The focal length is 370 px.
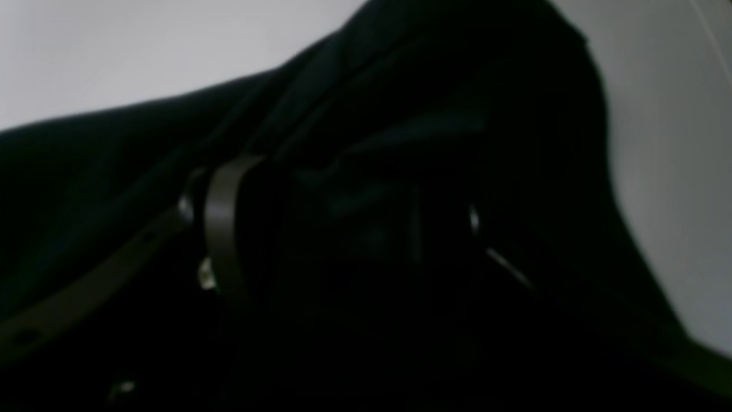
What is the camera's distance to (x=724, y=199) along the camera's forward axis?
0.671 feet

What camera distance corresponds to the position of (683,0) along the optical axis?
221mm

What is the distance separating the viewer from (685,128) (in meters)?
0.203

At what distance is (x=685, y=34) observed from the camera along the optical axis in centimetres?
21.6

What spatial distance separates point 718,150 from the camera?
0.687 feet

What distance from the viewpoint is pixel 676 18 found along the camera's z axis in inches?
8.49

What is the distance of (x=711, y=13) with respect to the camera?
22.8 centimetres
